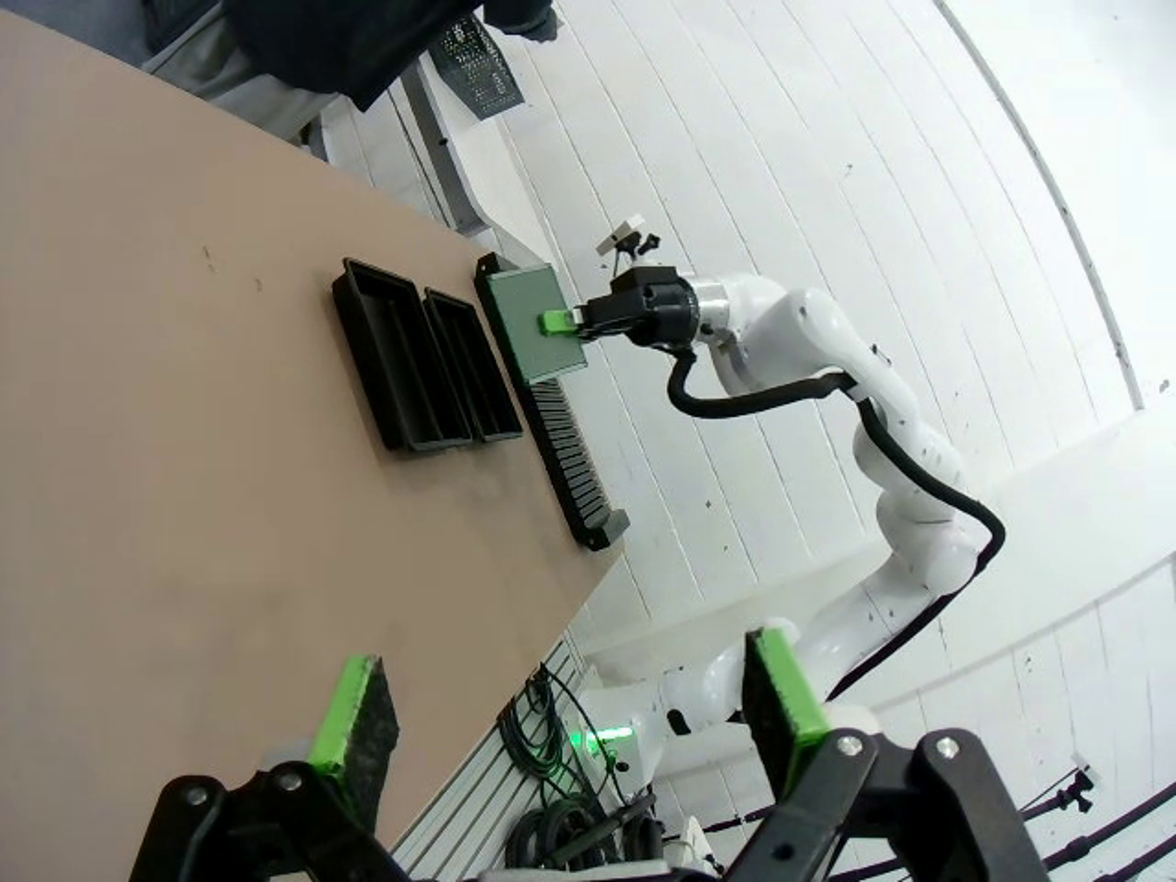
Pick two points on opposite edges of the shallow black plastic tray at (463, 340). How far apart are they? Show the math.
Physical size ~ 18.6 cm
Edges: (444, 294), (501, 437)
Apparent size = sqrt((501 - 444)**2 + (437 - 294)**2) = 154 px
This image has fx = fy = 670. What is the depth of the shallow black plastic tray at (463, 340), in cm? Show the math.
Depth = focal length * physical size / apparent size = 670 * 18.6 / 154 = 80.9 cm
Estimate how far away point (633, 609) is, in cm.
216.7
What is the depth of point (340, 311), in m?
0.567
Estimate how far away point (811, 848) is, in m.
0.074
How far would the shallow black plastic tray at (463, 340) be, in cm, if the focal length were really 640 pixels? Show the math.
Depth = focal length * physical size / apparent size = 640 * 18.6 / 154 = 77.3 cm
